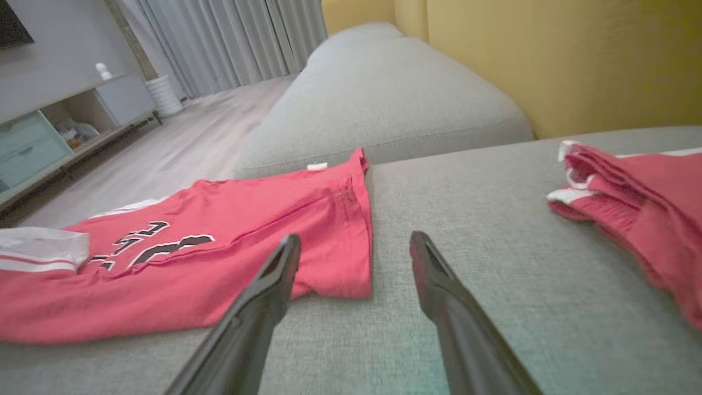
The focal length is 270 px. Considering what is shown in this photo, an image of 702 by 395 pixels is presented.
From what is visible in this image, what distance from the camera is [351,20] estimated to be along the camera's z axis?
2328 millimetres

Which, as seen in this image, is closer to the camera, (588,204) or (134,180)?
(588,204)

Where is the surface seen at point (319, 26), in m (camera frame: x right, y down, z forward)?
(-0.356, -2.154, 2.980)

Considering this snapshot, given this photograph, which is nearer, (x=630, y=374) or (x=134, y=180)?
(x=630, y=374)

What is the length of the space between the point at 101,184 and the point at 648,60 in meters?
2.33

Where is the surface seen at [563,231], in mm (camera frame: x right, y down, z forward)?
(137, 8, 171)

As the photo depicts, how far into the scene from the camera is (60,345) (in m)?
0.18

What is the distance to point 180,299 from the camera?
0.578 ft

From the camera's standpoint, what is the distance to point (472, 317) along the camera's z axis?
0.229ft

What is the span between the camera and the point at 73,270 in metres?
0.23

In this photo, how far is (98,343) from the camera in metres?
0.18

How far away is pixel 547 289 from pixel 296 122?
0.51m

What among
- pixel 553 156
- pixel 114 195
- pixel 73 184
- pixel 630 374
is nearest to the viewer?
pixel 630 374

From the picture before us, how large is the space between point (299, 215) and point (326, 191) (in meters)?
0.03

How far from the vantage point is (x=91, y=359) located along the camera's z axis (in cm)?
16.9

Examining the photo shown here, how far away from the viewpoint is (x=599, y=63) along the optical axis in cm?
34.0

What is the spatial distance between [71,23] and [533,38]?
3.40 metres

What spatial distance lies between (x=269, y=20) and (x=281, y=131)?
3.25 meters

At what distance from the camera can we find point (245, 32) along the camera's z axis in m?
3.00

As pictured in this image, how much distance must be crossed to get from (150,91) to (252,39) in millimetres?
1247

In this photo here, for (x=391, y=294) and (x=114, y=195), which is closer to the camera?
(x=391, y=294)

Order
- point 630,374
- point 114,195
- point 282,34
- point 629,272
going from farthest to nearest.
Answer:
point 282,34 > point 114,195 > point 629,272 > point 630,374

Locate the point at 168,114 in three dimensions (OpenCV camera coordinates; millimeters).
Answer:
(-1904, -1097, 2774)
